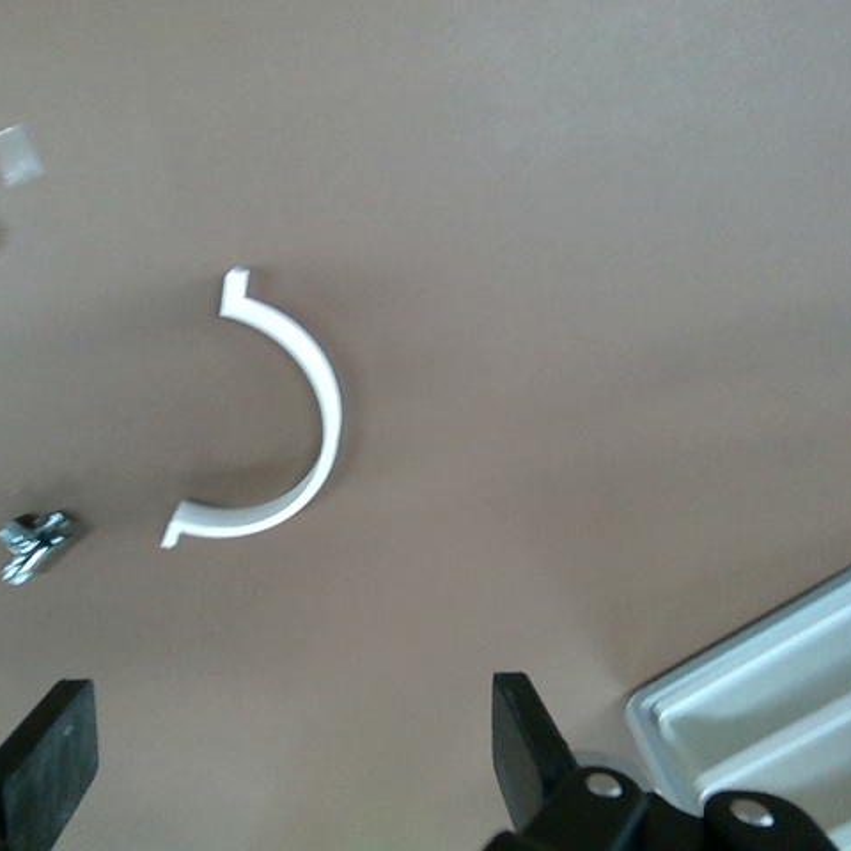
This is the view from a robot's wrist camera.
gripper axis vs the white curved strip at pixel [202, 522]: inside 40 millimeters? (Y/N) N.
If we only count the gripper's forward direction, how far is the white curved strip at pixel [202, 522] from the fingertips? Roughly is fine. Still 302 millimeters.
